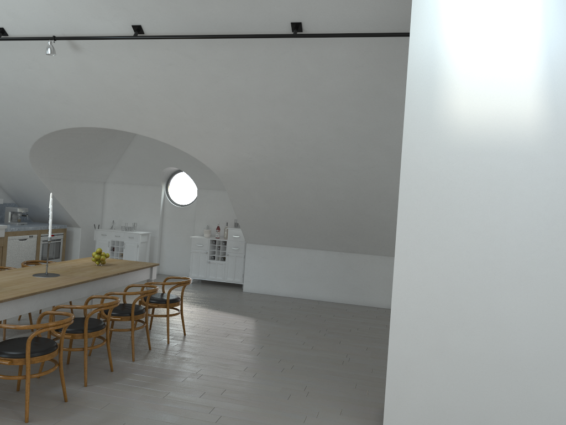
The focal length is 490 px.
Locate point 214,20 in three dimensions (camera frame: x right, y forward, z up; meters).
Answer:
(-0.75, 5.40, 1.95)

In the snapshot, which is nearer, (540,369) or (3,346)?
(540,369)

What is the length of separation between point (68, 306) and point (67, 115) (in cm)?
384

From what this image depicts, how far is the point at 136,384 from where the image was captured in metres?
4.46

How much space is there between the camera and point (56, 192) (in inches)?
364

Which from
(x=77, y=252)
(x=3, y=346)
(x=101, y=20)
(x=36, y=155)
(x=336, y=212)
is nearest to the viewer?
(x=3, y=346)

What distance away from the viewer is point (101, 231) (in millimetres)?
9994

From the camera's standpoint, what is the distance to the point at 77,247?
10037 mm

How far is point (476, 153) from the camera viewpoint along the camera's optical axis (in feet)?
11.4

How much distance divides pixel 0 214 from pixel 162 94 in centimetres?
505

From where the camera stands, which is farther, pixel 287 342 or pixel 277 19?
pixel 287 342

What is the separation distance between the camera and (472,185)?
3.49 m

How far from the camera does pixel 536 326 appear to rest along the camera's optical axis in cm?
337

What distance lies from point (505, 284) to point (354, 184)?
388 cm

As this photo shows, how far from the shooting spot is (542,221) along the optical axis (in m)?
3.38

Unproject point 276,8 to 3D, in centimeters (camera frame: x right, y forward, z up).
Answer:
(-7, 513, 198)

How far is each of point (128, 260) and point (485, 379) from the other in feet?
15.7

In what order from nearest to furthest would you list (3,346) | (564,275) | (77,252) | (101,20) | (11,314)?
(564,275), (3,346), (11,314), (101,20), (77,252)

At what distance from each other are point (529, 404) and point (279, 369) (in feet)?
8.11

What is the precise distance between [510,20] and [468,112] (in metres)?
0.70

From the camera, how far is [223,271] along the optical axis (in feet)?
31.2

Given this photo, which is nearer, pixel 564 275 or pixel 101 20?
pixel 564 275

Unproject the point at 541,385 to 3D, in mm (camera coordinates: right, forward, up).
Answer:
(1774, 3357, -1284)
